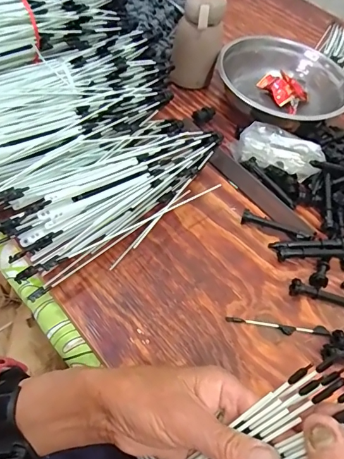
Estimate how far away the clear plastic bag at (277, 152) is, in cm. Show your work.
Edge pixels: (234, 141), (319, 170)
Physical size ≈ 13.5 cm
Size in the image = √((319 - 234)² + (170 - 141)²) = 90 px
Focal length ≈ 410 px
Distance from the camera = focal length × physical size / size in the image = 410 × 13.5 / 90 = 61.5 cm
